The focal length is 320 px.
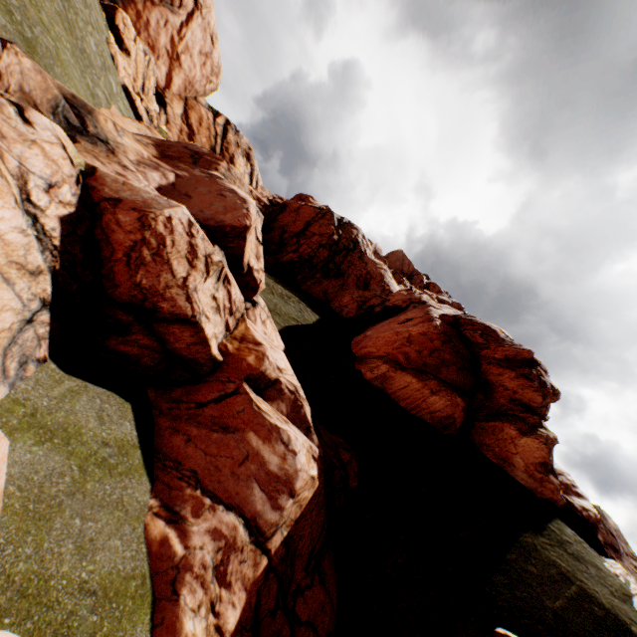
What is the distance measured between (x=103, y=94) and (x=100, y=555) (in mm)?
23934

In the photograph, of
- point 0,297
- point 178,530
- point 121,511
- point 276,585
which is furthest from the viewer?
point 276,585

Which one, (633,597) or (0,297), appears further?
(633,597)

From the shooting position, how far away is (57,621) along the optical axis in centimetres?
531

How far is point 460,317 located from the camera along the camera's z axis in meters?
23.5

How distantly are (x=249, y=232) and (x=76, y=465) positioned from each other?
31.7ft

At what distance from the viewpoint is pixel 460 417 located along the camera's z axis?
19.4 m

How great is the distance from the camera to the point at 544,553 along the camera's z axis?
13.2 metres

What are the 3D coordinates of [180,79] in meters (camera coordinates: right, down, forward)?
(-20.41, -35.44, 47.16)

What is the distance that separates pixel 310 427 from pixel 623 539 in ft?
62.4

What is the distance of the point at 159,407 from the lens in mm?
10164

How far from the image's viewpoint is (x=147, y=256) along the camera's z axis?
30.4 ft

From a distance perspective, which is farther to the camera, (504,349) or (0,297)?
(504,349)

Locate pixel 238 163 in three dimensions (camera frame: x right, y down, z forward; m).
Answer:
(-14.30, -27.62, 56.84)

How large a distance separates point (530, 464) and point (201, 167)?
75.4ft

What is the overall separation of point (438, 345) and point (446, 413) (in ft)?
13.9

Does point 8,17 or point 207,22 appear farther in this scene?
point 207,22

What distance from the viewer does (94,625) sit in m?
5.68

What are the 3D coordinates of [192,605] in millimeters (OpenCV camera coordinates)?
(-2735, 6237, 6918)

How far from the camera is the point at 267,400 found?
39.4 ft

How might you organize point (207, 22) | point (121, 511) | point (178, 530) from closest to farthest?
point (121, 511) → point (178, 530) → point (207, 22)

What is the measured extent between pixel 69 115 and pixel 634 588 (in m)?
28.3

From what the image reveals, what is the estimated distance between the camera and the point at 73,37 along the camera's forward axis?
16703mm
